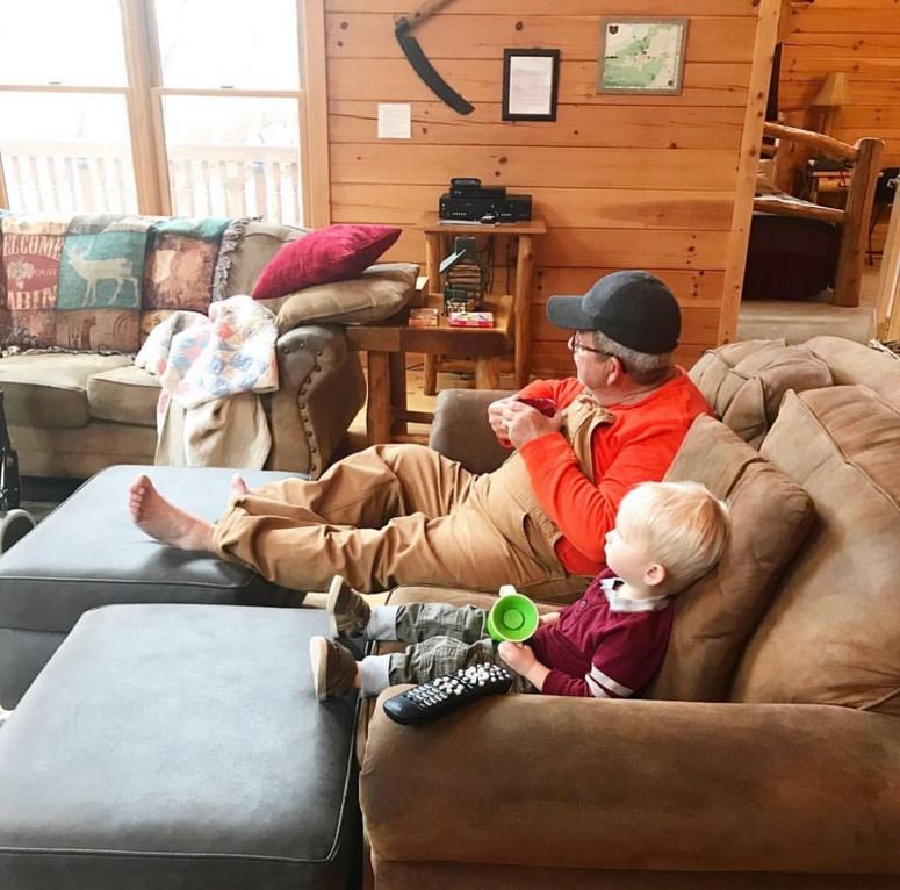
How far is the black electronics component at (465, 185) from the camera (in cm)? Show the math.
Opposite edges: (449, 186), (482, 186)
Physical span: about 14.5 cm
Apparent span = 482 - 449 = 33 px
Focal length: about 880 px
Depth = focal length * physical span / apparent span = 880 * 14.5 / 33 = 386.7 cm
